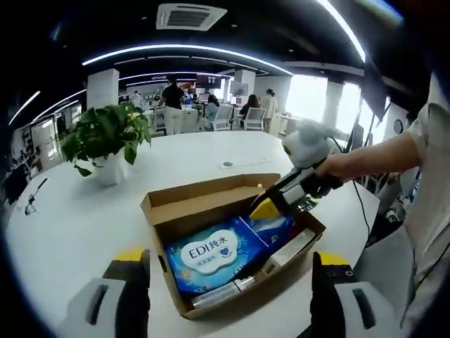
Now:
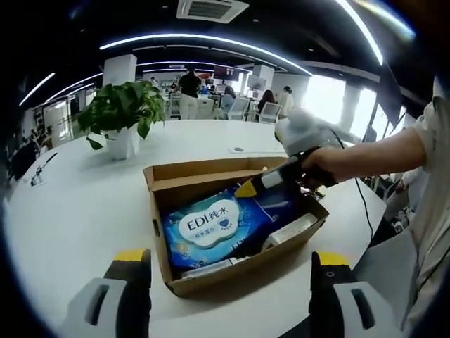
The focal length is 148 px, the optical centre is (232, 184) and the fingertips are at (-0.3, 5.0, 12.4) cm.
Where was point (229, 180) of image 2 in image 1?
[226, 207]
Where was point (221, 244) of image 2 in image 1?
[223, 270]
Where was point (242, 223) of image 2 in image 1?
[241, 251]
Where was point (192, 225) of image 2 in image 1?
[194, 254]
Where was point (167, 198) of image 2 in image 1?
[168, 230]
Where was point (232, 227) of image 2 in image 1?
[232, 255]
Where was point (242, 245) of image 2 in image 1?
[242, 270]
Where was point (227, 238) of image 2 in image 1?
[228, 265]
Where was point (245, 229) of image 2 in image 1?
[244, 256]
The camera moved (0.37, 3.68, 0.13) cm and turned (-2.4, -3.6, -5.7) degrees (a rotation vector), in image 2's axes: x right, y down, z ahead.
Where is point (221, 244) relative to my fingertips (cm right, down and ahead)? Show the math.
In image 1: (223, 270)
Lens distortion: too large to triangulate
Depth by eye ≈ 22.4 cm
Right of the camera ≈ -1.7 cm
Down from the camera ≈ 9.7 cm
From the fingertips = (right, down, depth) - fingertips = (-1.7, 9.7, 22.4) - (-0.3, 5.0, 12.4) = (-1.4, 4.7, 10.0) cm
Is that point where the fingertips would close? no
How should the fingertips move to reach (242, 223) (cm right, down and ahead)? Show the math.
In image 1: (241, 251)
Lens distortion: too large to triangulate
Depth by eye ≈ 24.9 cm
Right of the camera ≈ 1.8 cm
Down from the camera ≈ 6.8 cm
From the fingertips = (right, down, depth) - fingertips = (1.8, 6.8, 24.9) - (-0.3, 5.0, 12.4) = (2.1, 1.8, 12.5) cm
Is that point where the fingertips would close? no
